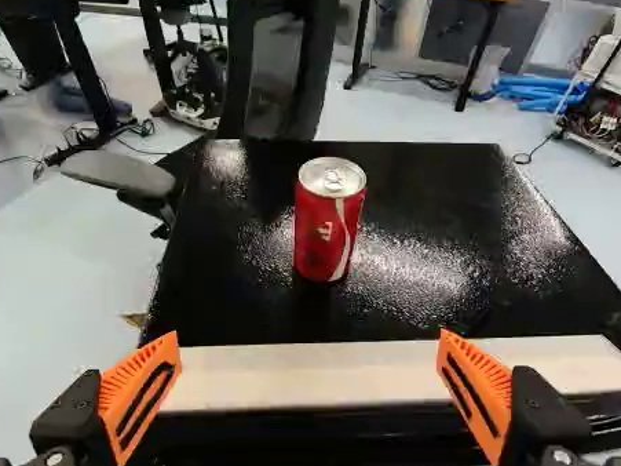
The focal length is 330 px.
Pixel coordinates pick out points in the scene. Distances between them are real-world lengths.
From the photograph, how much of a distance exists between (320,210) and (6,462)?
231 mm

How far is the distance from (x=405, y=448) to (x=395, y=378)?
0.052 metres

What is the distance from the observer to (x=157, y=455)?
8.90 inches

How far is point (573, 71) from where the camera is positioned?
8.823 ft

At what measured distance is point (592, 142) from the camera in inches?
86.07

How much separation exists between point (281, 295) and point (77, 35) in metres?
1.919

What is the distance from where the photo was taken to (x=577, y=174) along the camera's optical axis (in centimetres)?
208.6

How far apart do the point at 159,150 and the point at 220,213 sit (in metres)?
1.778

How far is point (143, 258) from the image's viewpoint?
1.345 metres

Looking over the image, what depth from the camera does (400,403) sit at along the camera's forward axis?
250 mm

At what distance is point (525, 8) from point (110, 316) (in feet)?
10.834

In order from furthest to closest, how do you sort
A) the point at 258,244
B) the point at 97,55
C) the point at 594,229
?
the point at 97,55, the point at 594,229, the point at 258,244

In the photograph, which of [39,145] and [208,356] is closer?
[208,356]

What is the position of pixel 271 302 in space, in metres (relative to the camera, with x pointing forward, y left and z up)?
(0.312, 0.037, -0.068)

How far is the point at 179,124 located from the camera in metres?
2.176

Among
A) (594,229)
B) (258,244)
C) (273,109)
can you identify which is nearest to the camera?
(258,244)

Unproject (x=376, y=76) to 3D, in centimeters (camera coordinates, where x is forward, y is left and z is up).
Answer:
(306.0, -57.7, 135.3)

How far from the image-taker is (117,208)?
1.555 meters

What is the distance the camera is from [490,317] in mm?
307

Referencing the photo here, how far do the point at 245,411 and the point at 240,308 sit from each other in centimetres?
9.4

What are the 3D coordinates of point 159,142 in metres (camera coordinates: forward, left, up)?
(2.002, 0.897, 0.526)

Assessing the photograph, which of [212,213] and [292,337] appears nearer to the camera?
[292,337]

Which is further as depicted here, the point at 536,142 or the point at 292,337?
the point at 536,142
